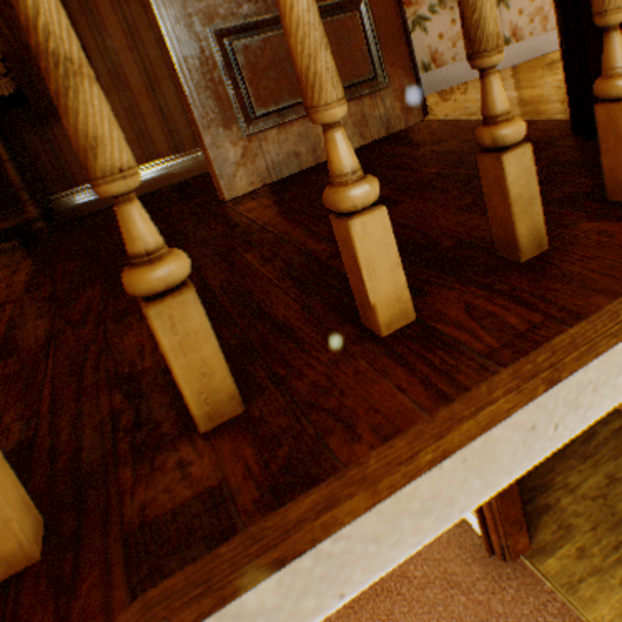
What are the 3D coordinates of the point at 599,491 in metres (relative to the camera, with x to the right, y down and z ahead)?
(2.48, 1.51, 4.56)

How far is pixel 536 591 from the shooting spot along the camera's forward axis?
13.4 ft

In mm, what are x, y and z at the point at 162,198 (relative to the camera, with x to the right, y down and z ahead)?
(-817, -646, 3020)

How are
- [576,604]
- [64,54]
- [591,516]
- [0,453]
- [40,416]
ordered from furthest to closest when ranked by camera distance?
1. [591,516]
2. [576,604]
3. [40,416]
4. [0,453]
5. [64,54]

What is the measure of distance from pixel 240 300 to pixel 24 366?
541mm

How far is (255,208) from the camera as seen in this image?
7.07 feet

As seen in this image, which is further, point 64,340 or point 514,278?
point 64,340

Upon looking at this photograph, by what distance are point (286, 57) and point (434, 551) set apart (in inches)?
161

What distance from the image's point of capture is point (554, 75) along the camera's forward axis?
2960mm

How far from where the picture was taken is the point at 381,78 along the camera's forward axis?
2668 mm

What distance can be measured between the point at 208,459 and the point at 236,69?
1978mm

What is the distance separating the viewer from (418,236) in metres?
1.34

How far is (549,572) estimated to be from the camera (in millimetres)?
4167

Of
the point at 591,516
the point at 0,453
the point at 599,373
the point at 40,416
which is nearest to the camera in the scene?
the point at 0,453

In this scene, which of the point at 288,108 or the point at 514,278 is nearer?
the point at 514,278

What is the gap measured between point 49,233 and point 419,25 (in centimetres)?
283

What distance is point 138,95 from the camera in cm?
316

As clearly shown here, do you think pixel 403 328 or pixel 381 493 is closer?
pixel 381 493

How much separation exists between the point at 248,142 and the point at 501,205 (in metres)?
1.66

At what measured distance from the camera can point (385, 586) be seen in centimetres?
459

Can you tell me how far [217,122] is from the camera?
7.66 feet

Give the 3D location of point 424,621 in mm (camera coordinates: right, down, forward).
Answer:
(875, 2253, 4239)

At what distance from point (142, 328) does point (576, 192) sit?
115cm
